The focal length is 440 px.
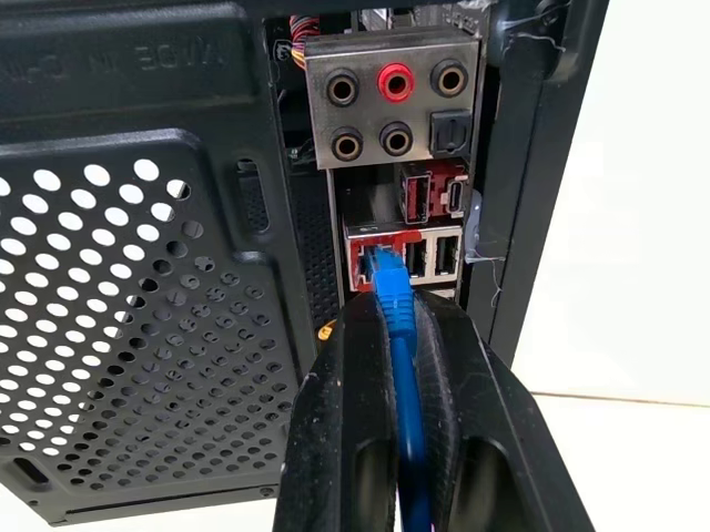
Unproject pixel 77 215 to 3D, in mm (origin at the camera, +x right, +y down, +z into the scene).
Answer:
(-65, -12, 104)

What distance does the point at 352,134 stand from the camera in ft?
0.345

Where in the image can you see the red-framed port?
(364,266)

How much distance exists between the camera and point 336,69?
9.8cm

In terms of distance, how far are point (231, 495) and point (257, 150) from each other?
159 millimetres

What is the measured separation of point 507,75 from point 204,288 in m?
0.095

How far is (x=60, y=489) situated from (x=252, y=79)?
0.585ft

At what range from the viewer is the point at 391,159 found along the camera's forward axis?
0.111 m

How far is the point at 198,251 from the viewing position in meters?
0.113

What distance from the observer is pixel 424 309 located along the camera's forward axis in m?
0.083

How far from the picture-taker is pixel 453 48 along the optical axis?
0.098 metres

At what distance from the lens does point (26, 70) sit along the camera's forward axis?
8.3 cm

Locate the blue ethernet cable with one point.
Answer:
(401, 366)

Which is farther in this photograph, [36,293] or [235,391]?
[235,391]

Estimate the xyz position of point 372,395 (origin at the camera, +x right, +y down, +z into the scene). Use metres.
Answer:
(0.003, 0.018, 0.062)

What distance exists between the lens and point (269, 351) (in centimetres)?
14.0

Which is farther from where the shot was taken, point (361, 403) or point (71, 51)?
point (71, 51)

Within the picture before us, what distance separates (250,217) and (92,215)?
0.122 ft

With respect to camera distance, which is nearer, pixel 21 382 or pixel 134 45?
pixel 134 45
